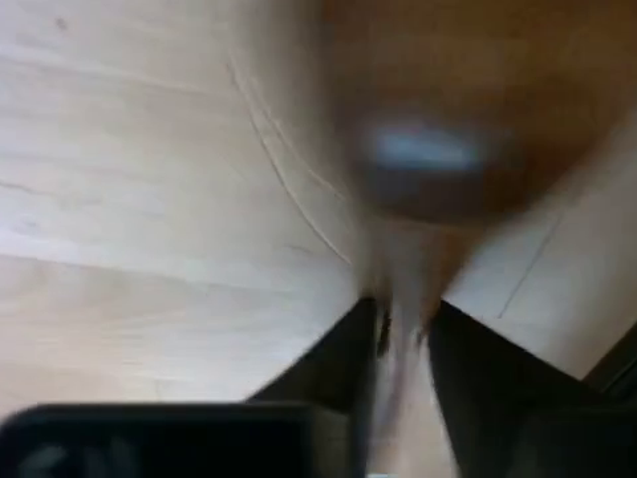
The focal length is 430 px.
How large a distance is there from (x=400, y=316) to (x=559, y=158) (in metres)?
0.046

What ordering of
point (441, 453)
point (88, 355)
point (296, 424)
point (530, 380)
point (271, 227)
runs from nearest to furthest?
point (296, 424) → point (530, 380) → point (271, 227) → point (88, 355) → point (441, 453)

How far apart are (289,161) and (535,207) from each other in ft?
0.143

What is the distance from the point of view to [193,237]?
0.084m

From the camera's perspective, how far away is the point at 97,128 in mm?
70

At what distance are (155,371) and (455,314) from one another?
0.076 m

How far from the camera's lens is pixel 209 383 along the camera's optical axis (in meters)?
0.115

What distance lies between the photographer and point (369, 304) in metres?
0.098

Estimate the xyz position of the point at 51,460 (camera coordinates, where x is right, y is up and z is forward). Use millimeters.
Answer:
(-22, -19, 38)

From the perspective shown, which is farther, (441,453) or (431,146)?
(441,453)

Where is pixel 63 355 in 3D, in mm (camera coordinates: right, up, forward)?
(-61, -28, 109)

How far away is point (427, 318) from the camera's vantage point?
9.6cm

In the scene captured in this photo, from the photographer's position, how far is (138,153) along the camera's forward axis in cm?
7.2

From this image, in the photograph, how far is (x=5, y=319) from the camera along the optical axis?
0.102 meters

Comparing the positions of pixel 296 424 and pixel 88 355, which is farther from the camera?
pixel 88 355

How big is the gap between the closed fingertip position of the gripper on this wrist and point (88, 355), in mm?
77

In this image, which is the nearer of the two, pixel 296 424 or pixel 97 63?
pixel 296 424

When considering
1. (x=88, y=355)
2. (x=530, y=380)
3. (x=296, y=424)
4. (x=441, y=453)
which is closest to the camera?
(x=296, y=424)

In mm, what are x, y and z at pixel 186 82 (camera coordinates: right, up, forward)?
(-19, 23, 65)

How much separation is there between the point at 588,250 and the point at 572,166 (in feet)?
0.066

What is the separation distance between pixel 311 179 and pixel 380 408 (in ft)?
0.237

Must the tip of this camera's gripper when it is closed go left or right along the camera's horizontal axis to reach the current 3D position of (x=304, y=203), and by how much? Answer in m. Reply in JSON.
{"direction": "left", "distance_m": 0.024}

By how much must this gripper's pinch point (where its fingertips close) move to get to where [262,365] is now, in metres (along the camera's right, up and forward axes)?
(-0.035, -0.013, 0.002)

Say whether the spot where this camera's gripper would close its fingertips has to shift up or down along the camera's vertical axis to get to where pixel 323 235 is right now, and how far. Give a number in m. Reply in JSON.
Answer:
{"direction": "up", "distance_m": 0.020}

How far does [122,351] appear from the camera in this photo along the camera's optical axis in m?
0.106

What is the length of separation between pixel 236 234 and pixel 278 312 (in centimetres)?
2.3

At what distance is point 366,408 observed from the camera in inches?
2.82
